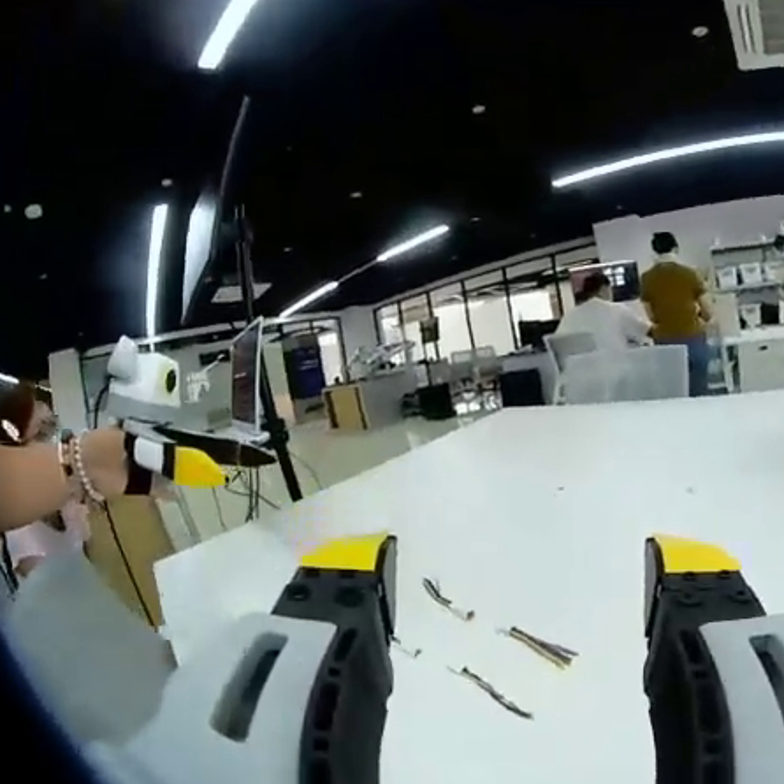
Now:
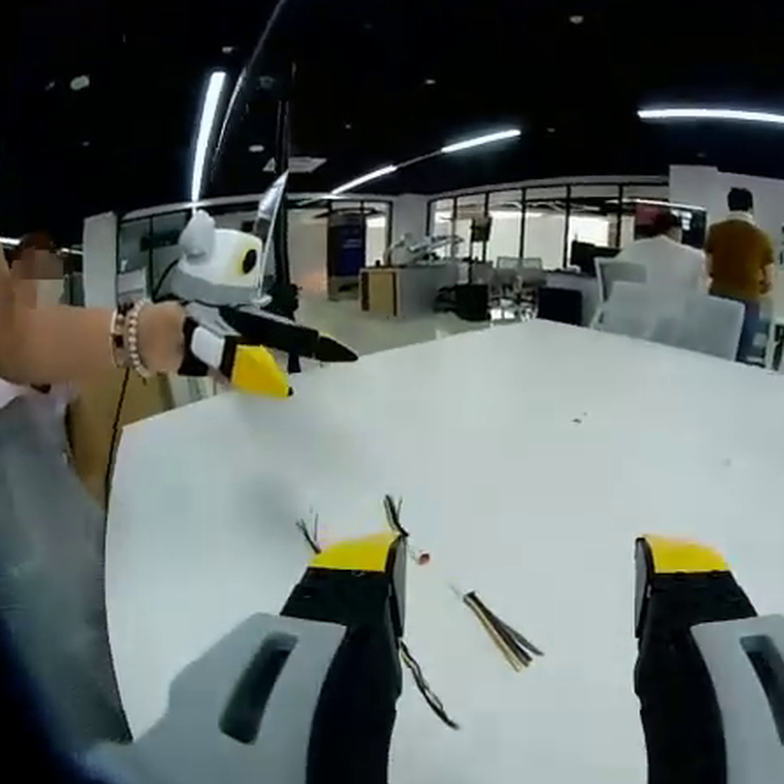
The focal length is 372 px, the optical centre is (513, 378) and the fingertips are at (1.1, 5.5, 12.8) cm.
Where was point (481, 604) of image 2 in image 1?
[524, 633]
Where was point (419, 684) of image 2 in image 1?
[494, 696]
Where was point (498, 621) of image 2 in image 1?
[539, 641]
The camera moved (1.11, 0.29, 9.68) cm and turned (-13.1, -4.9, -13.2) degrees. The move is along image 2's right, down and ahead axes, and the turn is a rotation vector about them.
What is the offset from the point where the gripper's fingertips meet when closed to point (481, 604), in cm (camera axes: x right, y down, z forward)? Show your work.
Same point in image 1: (524, 633)
Lens distortion: too large to triangulate
Depth by eye: about 21.7 cm
Right of the camera: about -2.2 cm
Down from the camera: about 15.2 cm
Offset = (right, down, depth) - fingertips = (-2.2, 15.2, 21.7) - (1.1, 5.5, 12.8) = (-3.3, 9.7, 8.9) cm
Between the fingers? no
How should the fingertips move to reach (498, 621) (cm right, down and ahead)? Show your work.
Same point in image 1: (539, 641)
Lens distortion: too large to triangulate
Depth by eye: about 20.5 cm
Right of the camera: about -1.0 cm
Down from the camera: about 15.9 cm
Offset = (right, down, depth) - fingertips = (-1.0, 15.9, 20.5) - (1.1, 5.5, 12.8) = (-2.1, 10.4, 7.7) cm
Between the fingers? no
